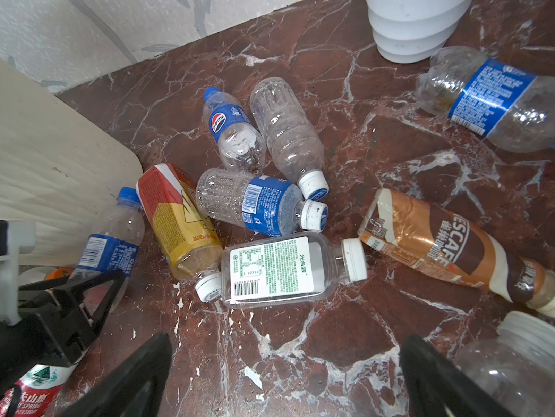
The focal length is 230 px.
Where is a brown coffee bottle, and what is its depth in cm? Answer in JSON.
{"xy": [454, 248], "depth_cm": 19.1}
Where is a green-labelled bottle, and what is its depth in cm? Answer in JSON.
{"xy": [279, 268], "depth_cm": 25.0}
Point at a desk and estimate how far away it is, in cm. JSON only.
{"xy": [354, 325], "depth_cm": 24.7}
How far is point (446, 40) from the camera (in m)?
0.291
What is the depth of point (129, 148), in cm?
46.1
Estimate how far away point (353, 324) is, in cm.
24.7
